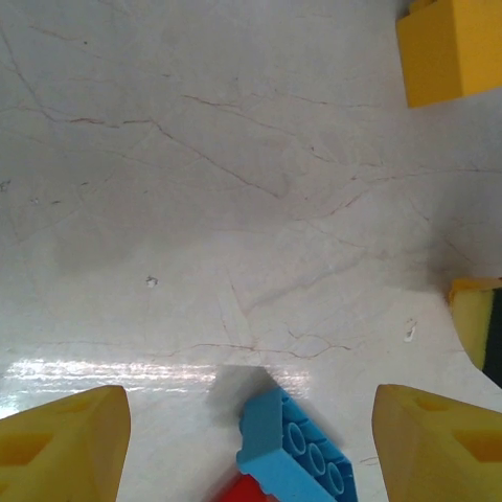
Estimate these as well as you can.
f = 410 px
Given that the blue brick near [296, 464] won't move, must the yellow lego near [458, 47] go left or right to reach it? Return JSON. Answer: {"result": "left"}
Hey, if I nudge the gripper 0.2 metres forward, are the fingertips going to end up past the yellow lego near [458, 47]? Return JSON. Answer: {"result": true}
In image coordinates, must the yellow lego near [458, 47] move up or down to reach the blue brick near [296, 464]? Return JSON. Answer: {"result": "down"}
